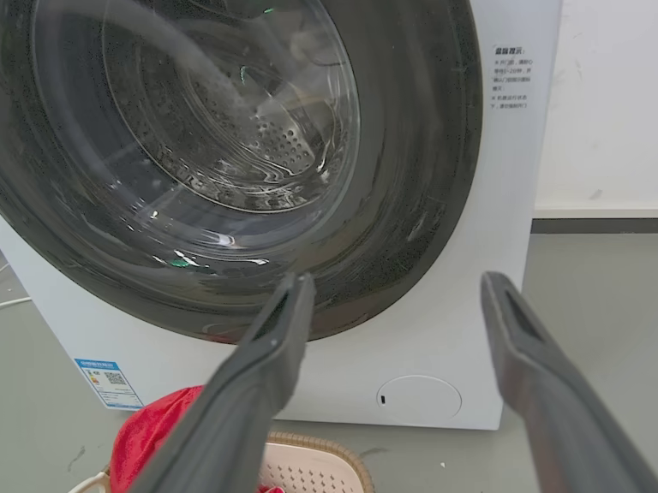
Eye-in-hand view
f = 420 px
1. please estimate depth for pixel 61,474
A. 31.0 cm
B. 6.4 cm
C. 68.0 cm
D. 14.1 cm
C
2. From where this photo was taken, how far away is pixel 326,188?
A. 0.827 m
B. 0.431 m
B
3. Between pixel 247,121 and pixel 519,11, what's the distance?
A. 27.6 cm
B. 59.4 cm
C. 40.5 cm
A
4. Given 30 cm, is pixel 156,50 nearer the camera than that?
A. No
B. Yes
A
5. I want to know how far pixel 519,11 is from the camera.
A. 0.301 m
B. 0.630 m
A
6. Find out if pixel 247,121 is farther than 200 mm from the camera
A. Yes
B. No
A
